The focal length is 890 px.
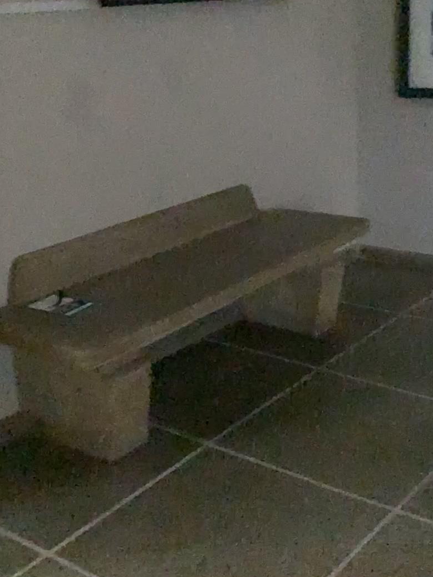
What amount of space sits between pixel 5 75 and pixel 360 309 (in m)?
1.94

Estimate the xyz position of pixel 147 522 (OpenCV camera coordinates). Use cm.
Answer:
(-20, 66, 254)

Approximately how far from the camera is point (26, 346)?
2.82 meters

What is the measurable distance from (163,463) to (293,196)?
181 cm

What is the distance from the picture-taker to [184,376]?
11.3 ft

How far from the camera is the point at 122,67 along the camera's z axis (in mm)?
3226

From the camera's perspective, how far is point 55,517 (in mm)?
2576

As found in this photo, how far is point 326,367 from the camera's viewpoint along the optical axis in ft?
11.4

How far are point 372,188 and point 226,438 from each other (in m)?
2.11

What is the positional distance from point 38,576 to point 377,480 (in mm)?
1022

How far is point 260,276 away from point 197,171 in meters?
0.66

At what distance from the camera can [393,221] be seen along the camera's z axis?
4.66 meters

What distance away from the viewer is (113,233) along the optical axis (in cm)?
331

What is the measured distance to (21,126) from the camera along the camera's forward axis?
291cm

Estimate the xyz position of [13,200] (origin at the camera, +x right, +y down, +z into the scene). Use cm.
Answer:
(-67, -29, 293)

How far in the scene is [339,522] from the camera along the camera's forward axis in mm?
2500

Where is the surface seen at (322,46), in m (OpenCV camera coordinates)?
(0.51, -1.16, 4.18)
